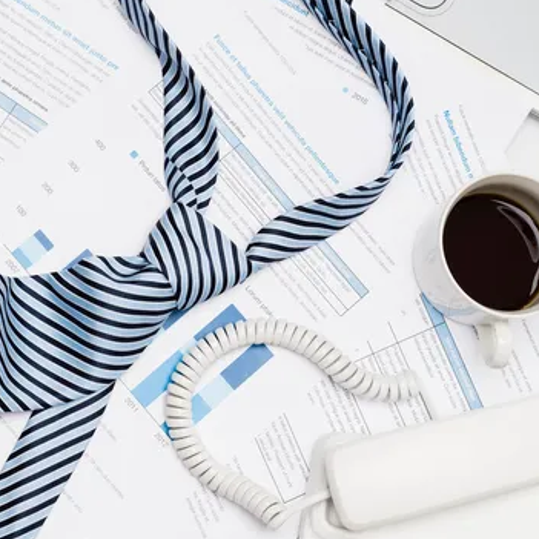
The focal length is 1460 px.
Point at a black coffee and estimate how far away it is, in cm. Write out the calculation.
Location: (495, 251)
Edge pixels: (464, 198), (525, 304)
Size in the image = √((525 - 464)² + (304 - 198)²) = 122 px
Real size ≈ 7.3 cm
Distance from the camera = focal length · real size / size in the image = 1460 · 7.3 / 122 = 87.4 cm
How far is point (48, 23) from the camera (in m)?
0.900
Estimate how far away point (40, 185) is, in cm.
88.1
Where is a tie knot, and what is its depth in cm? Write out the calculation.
Location: (194, 257)
Edge pixels: (158, 221), (229, 287)
Size in the image = √((229 - 158)² + (287 - 221)²) = 97 px
Real size ≈ 5.8 cm
Distance from the camera = focal length · real size / size in the image = 1460 · 5.8 / 97 = 87.3 cm
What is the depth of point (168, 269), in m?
0.865
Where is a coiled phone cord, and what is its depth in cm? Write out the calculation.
Location: (283, 340)
Edge pixels: (178, 453), (412, 373)
Size in the image = √((412 - 178)² + (453 - 373)²) = 247 px
Real size ≈ 14.7 cm
Distance from the camera = focal length · real size / size in the image = 1460 · 14.7 / 247 = 86.9 cm
